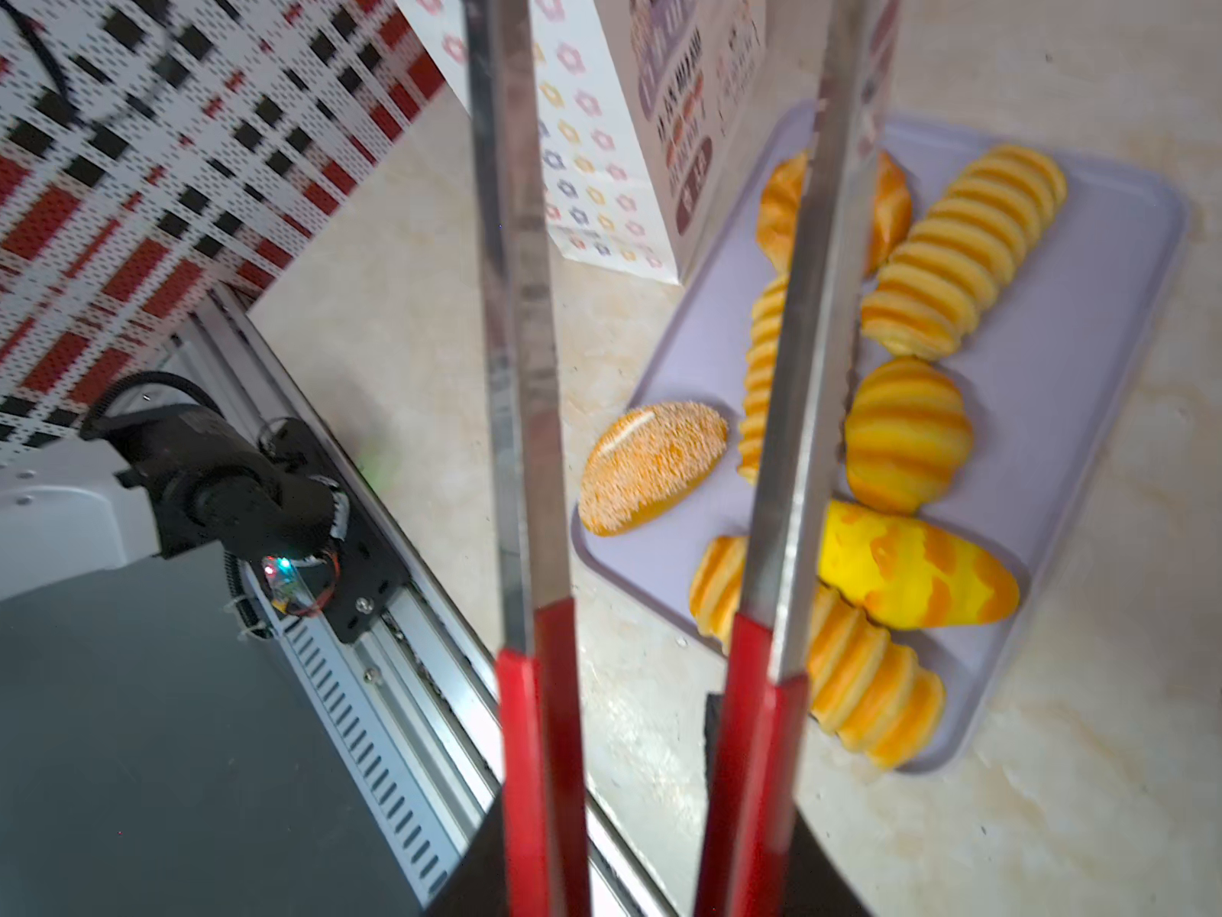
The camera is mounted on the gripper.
How far should the jaws open to grab the yellow bun at 653,456, in mm? Just the number.
Answer: 63
If I'm looking through this camera, how far away is the lilac tray at 1039,367, in mm? Just the number.
Answer: 320
Tell me how long the yellow bun at 653,456 is, end to end. Report lengths in mm. Just the number.
Answer: 111
